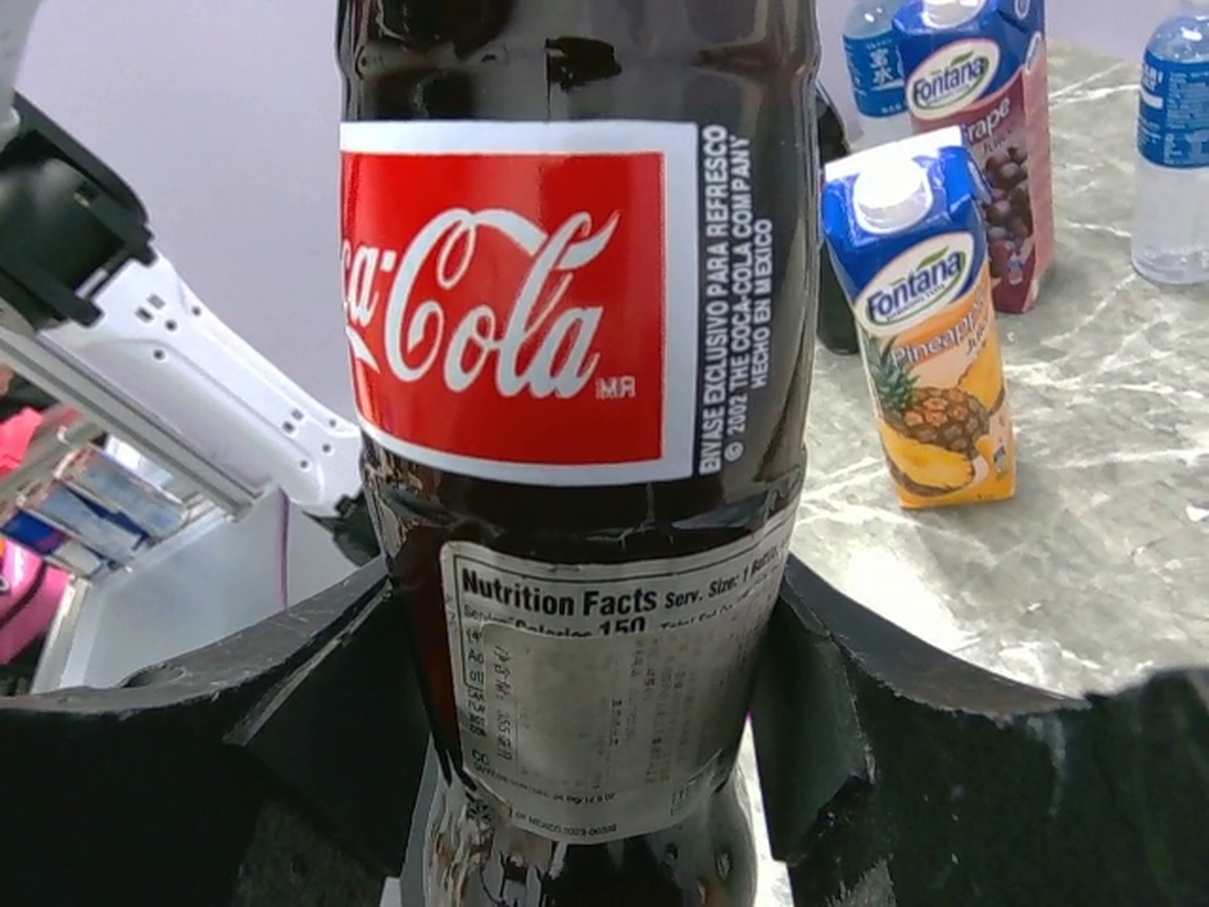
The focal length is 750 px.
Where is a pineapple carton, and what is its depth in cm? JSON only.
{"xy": [903, 231], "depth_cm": 33.3}
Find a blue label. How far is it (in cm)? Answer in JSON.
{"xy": [1174, 108], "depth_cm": 42.4}
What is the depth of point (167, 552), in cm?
87.6
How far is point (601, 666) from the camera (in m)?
0.09
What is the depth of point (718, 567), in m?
0.09
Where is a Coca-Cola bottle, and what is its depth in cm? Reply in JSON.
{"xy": [580, 184], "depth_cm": 7.0}
